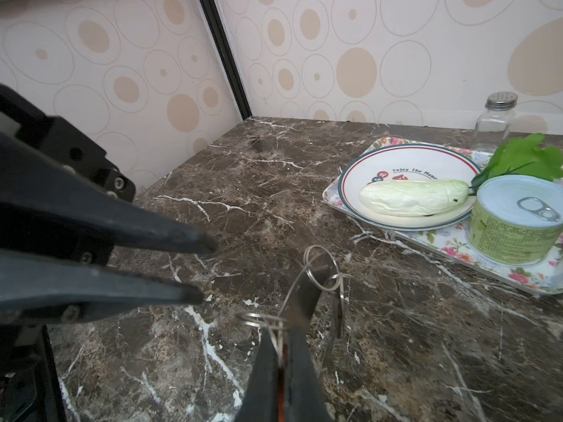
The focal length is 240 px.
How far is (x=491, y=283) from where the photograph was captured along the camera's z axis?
253mm

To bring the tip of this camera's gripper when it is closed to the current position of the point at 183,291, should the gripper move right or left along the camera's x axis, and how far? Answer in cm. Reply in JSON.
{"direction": "left", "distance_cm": 3.2}

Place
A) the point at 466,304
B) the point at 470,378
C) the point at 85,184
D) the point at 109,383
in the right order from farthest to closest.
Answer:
the point at 109,383 → the point at 466,304 → the point at 470,378 → the point at 85,184

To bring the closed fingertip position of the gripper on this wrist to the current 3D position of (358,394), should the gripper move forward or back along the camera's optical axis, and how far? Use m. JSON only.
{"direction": "forward", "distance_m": 0.125}

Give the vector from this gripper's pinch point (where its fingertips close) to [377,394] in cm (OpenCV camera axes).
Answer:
(8.7, 10.6, 12.1)

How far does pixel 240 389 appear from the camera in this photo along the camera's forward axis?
0.249 meters

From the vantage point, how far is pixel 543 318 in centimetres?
22.1

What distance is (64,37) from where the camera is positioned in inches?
20.01

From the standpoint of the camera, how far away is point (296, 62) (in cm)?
65.3

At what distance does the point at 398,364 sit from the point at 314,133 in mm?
510

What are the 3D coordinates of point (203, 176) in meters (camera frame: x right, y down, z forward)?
(-0.204, -0.086, 0.619)

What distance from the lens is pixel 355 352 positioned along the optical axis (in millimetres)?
244

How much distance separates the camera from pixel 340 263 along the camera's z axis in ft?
1.055

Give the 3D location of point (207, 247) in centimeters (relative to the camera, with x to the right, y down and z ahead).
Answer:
(-2.6, 1.2, 8.3)

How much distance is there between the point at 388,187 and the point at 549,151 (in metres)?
0.151

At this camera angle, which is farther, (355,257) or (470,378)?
(355,257)

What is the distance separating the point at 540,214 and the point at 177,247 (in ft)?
1.050

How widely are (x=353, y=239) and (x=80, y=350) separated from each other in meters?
0.420

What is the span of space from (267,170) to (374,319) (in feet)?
1.238

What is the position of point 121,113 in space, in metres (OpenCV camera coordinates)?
(-0.417, -0.237, 0.618)

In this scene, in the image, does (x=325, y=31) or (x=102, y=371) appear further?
(x=325, y=31)

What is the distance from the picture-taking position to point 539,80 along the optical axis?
0.390m

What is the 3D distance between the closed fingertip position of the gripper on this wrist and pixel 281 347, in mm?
15

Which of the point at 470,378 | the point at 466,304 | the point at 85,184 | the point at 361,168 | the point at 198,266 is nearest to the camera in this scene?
the point at 85,184

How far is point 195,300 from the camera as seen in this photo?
0.077m

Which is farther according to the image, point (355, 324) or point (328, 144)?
point (328, 144)

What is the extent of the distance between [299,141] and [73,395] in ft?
1.892
